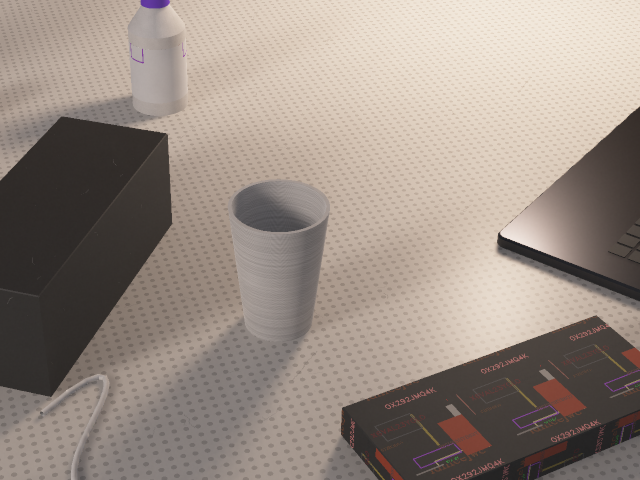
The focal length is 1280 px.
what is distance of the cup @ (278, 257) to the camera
0.989 m
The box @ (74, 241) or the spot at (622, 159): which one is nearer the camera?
the box @ (74, 241)
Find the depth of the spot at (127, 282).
1.101 m
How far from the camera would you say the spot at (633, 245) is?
1.153 m
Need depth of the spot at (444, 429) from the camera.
0.924 m
